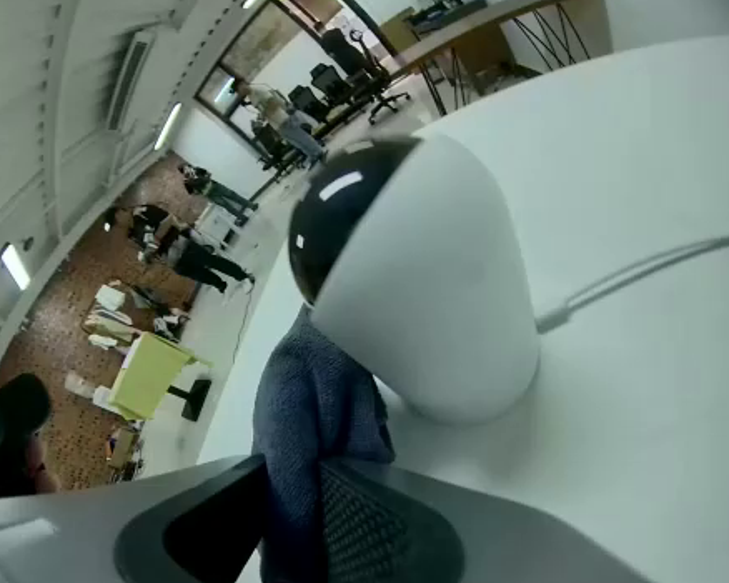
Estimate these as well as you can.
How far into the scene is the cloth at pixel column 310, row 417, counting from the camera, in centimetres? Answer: 8.7 centimetres
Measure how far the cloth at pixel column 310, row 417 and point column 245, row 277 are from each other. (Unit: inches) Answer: 113.3 inches
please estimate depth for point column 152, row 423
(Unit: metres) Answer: 2.211 metres
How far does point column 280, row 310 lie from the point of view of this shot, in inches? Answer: 10.3 inches
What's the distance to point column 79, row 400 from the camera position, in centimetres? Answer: 193.4 centimetres
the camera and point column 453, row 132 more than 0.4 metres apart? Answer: no
